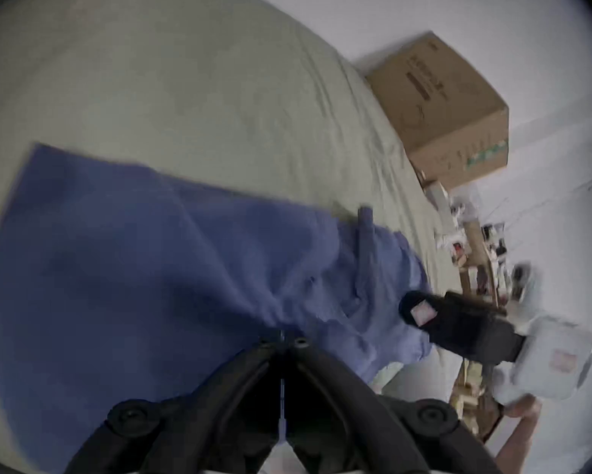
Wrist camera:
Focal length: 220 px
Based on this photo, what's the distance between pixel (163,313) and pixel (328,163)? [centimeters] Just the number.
24.0
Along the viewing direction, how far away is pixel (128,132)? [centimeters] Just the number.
10.8
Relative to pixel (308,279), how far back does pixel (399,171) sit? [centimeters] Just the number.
34.8
